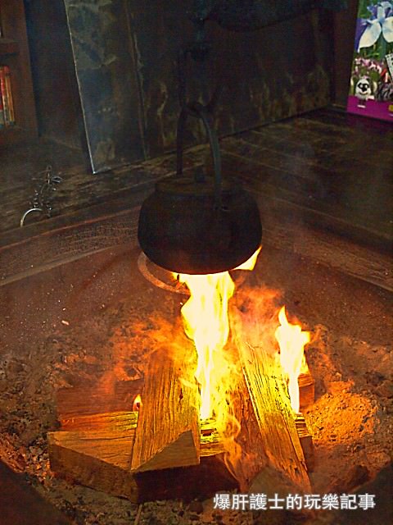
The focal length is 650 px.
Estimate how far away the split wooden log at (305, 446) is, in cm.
155.3
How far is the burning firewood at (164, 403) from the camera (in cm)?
152.3
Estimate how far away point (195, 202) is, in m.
1.403
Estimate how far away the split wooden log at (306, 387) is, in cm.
177.1
